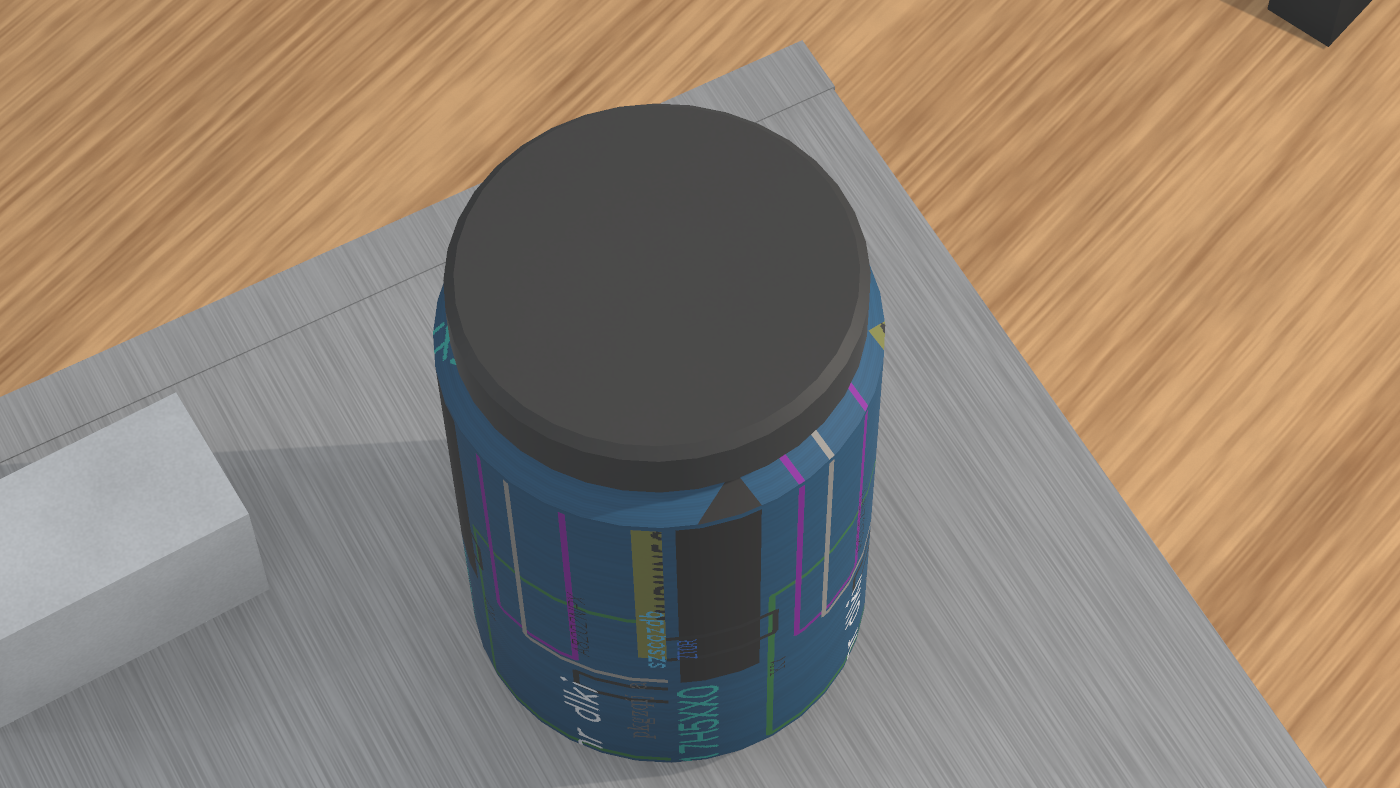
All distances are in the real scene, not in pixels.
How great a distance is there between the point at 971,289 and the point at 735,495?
0.554ft

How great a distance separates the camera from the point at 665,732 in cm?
63.3

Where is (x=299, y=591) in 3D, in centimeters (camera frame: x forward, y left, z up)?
(67.4, 8.7, -4.3)

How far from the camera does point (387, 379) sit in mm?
702

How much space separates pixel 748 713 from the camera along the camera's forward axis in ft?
2.079

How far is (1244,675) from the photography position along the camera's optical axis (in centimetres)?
66.2

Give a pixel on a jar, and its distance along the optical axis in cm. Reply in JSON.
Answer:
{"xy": [662, 427], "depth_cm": 54.6}

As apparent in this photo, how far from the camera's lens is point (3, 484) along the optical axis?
650 millimetres

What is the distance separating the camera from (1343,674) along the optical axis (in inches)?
70.04

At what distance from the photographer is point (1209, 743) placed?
0.654 meters

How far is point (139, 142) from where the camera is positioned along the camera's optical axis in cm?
198.0

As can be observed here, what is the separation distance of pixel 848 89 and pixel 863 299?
1.448 m

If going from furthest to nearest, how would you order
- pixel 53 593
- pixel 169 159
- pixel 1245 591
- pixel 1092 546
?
pixel 169 159 → pixel 1245 591 → pixel 1092 546 → pixel 53 593

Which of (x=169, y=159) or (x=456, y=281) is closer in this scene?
(x=456, y=281)

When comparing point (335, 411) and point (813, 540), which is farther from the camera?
point (335, 411)

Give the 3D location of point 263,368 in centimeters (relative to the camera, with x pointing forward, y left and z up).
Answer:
(70.4, 9.9, 0.6)

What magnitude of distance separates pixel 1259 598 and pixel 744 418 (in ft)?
4.271

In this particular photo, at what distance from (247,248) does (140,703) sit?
1.296m
